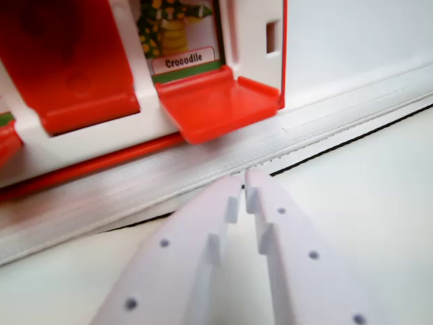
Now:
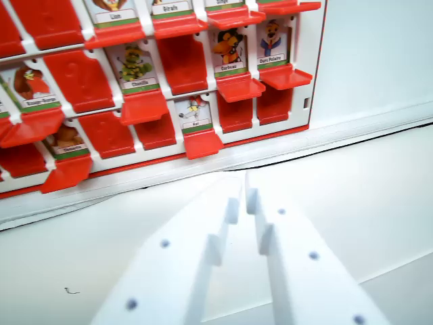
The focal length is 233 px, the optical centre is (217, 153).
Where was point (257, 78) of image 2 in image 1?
out of view
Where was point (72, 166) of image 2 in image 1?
out of view
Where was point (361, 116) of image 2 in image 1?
[380, 78]
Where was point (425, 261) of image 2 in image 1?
out of view
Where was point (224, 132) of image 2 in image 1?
[48, 134]
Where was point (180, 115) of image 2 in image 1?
out of view
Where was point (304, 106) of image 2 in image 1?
[269, 49]
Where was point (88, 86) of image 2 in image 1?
out of view
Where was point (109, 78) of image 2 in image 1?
out of view
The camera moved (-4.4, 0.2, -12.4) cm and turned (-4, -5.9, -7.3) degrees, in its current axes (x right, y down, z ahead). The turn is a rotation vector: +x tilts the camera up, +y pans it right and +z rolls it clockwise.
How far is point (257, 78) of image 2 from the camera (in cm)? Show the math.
Match in image 1: out of view, so can't triangulate
Estimated depth ≈ 16.9 cm
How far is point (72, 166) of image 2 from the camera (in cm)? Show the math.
Match in image 1: out of view, so can't triangulate
Estimated depth ≈ 17.2 cm
